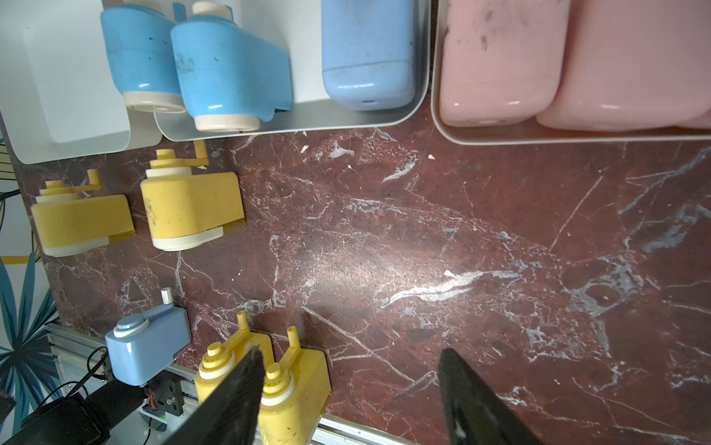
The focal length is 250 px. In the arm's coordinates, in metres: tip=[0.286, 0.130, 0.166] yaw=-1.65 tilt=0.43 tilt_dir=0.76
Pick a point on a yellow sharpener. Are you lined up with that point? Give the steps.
Yellow sharpener: pixel (77, 223)
Spot straight below the gripper: (403, 245)
Gap right in the image ~ -0.396 m
Gap up in the image ~ 0.002 m
Image right, in the arm's axes = (cos(yaw), sin(yaw)) = (cos(-1.65), sin(-1.65)) = (-0.079, -0.997)
Image up, in the arm's axes = (-sin(yaw), cos(yaw)) = (0.997, -0.079)
Move = gap right * image right + gap up * image up = -0.396 * (-0.079, -0.997) + 0.002 * (0.997, -0.079) = (0.033, 0.395) m
Target = tip + move = (0.286, 0.130) + (0.033, 0.395) = (0.319, 0.525) m
Length of the move = sqrt(0.033**2 + 0.395**2) = 0.396 m
Lined up (within 0.02 m)? 0.396 >= 0.02, so no
